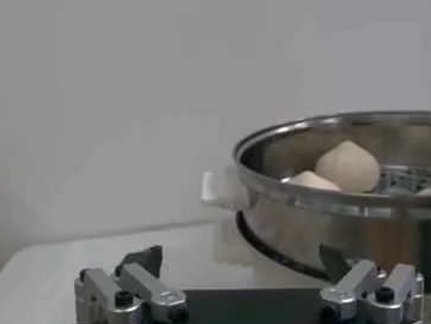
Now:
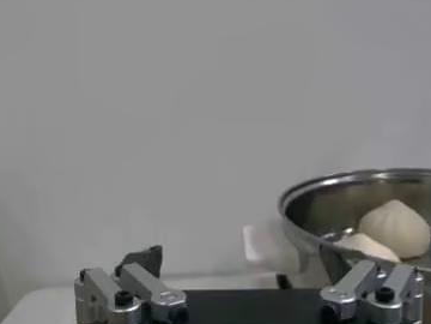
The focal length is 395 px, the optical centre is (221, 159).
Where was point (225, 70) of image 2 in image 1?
[189, 25]
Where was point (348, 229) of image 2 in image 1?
[305, 171]
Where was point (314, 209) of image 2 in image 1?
[268, 154]
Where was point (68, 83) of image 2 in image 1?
[35, 47]
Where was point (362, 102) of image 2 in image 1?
[324, 51]
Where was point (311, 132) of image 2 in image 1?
[277, 83]
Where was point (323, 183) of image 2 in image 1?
[277, 130]
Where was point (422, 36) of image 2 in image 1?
out of view
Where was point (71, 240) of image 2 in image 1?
[54, 199]
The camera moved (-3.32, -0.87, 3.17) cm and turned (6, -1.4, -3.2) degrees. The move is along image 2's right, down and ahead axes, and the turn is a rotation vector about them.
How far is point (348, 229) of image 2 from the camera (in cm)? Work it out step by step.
Match in image 1: (305, 171)
Lens distortion: small
Without the rotation = (305, 171) rotated by (-6, 1.4, 3.2) degrees = (314, 218)
Shift in x = 314 - 348 = -34 px
Pixels from centre = 314 - 221 = 93 px
Depth = (focal length · move right - pixels from centre · move ahead) / shift = (395 · (-3.32) - 93 · 3.17) / (-34) = (-1311.4 - 294.81) / (-34) = -1606.21 / (-34) = 47.2 cm
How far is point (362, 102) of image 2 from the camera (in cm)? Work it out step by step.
Match in image 1: (324, 51)
Lens distortion: small
Without the rotation = (324, 51) rotated by (-6, 1.4, 3.2) degrees = (337, 100)
Shift in x = 337 - 362 = -25 px
Pixels from centre = 337 - 221 = 116 px
Depth = (focal length · move right - pixels from centre · move ahead) / shift = (395 · (-3.32) - 116 · 3.17) / (-25) = (-1311.4 - 367.72) / (-25) = -1679.12 / (-25) = 67.2 cm
